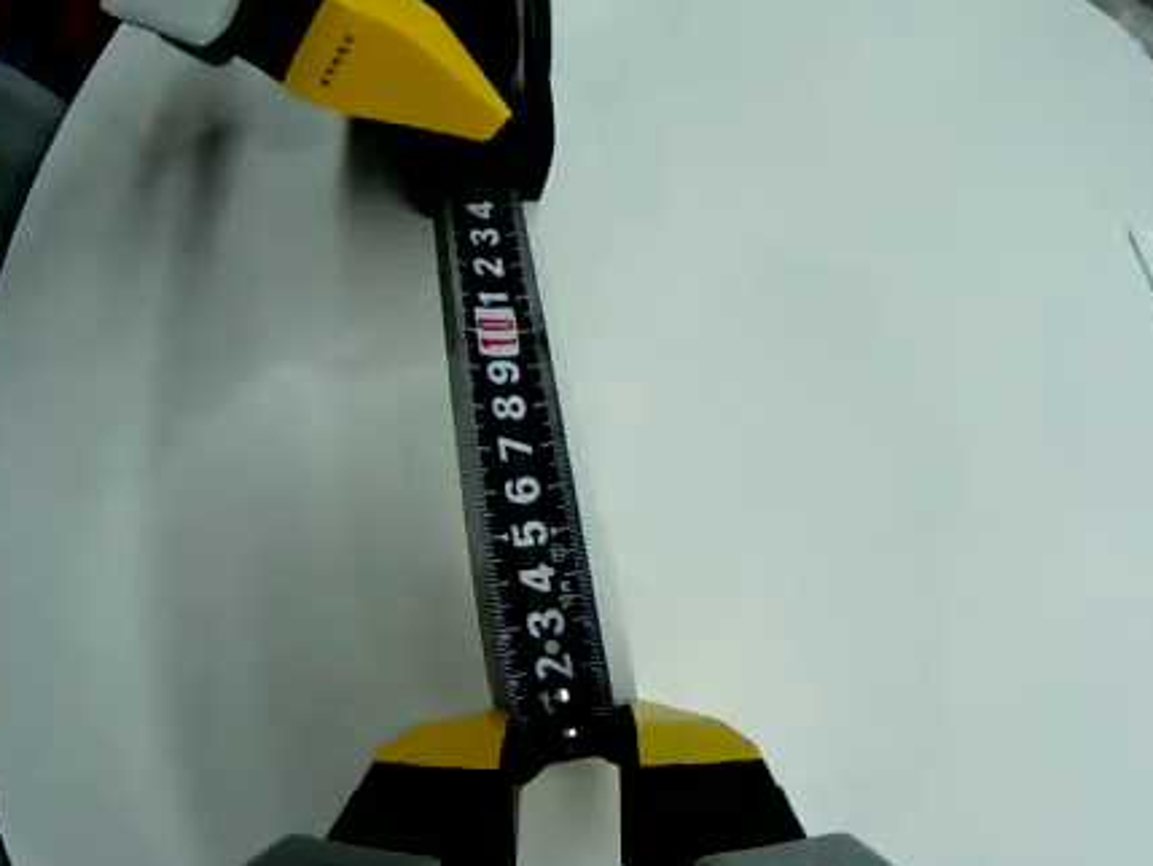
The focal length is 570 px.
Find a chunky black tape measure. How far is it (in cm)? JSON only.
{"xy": [517, 480], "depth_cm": 11.8}
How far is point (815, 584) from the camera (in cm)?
13.4
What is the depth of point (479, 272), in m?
0.131
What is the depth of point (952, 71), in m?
0.199
